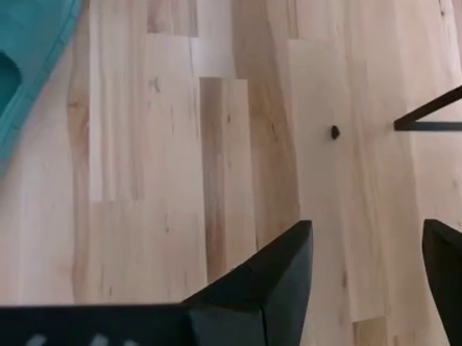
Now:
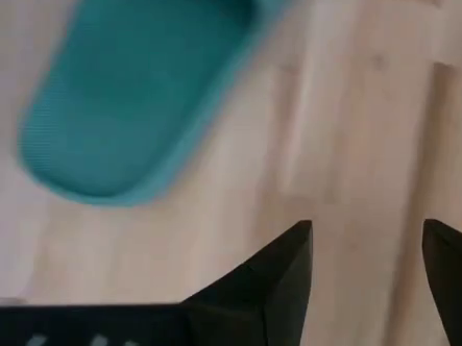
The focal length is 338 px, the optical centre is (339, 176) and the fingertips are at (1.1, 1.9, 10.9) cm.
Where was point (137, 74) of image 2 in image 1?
out of view
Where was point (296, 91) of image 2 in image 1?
[87, 120]
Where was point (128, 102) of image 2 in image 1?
out of view
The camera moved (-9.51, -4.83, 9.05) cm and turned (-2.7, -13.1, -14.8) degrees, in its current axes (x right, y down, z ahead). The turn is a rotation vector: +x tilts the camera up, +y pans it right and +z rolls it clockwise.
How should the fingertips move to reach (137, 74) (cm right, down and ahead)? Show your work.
Match in image 1: out of view, so can't triangulate
Estimated depth ≈ 18.8 cm
Right of the camera ≈ -11.4 cm
Down from the camera ≈ -5.7 cm
Offset = (right, down, depth) - fingertips = (-11.4, -5.7, 18.8) - (1.1, 1.9, 10.9) = (-12.5, -7.6, 7.9) cm
Between the fingers? no
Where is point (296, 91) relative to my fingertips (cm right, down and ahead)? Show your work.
Match in image 1: (87, 120)
Lens distortion: small
Corrected for the turn = (87, 120) rotated by (2.7, 13.1, 14.8) degrees = (209, 65)
Parallax in x = 209 - 296 = -87 px
Pixels from centre = 209 - 339 = -130 px
Depth = (focal length · move right - pixels from centre · move ahead) / parallax = (338 · (-9.51) - (-130) · 9.05) / (-87) = (-3214.38 - (-1176.5)) / (-87) = -2037.88 / (-87) = 23.4 cm
Right of the camera = (x - centre x) · depth / focal length = (296 - 339) · 23.4 / 338 = -3.0 cm
Down from the camera = (y - centre y) · depth / focal length = (91 - 176) · 23.4 / 338 = -5.9 cm
Offset = (right, down, depth) - fingertips = (-3.0, -5.9, 23.4) - (1.1, 1.9, 10.9) = (-4.1, -7.8, 12.5) cm
Between the fingers? no
